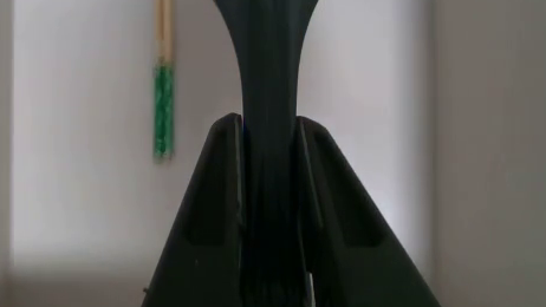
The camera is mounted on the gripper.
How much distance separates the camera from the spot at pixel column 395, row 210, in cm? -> 32.2
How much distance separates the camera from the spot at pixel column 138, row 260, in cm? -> 30.4
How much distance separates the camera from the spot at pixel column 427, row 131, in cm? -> 31.9
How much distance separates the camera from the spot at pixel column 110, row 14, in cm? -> 28.9
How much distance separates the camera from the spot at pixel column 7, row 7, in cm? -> 27.3
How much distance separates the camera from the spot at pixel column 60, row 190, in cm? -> 29.4
